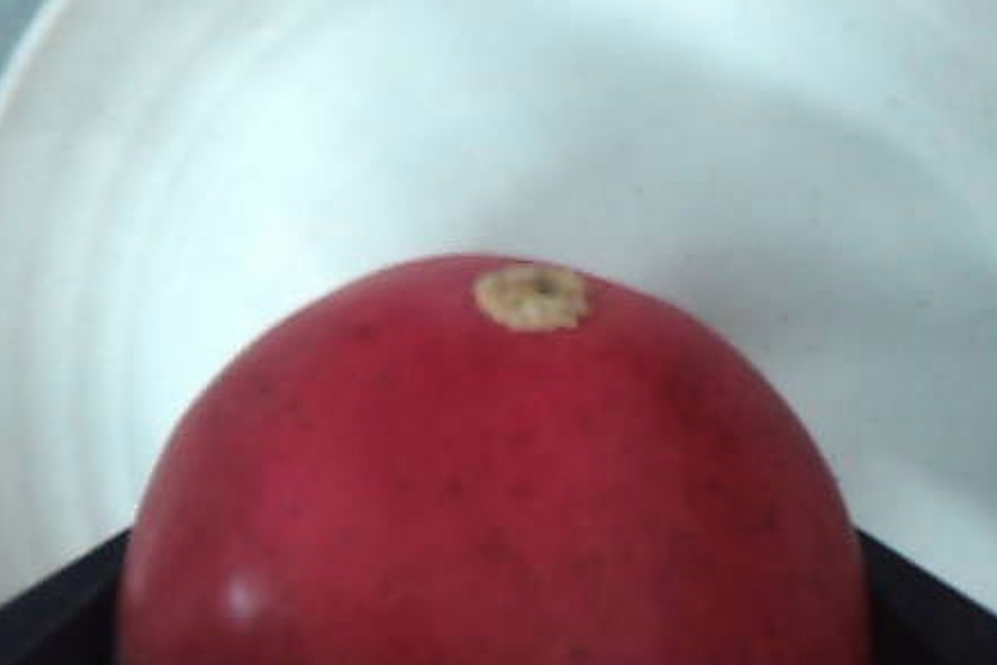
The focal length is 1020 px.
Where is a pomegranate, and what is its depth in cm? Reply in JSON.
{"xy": [498, 561], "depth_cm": 8.3}
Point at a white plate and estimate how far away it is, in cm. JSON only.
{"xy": [189, 107], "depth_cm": 16.1}
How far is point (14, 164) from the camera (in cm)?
16.2
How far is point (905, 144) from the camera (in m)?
0.14
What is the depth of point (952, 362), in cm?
14.0
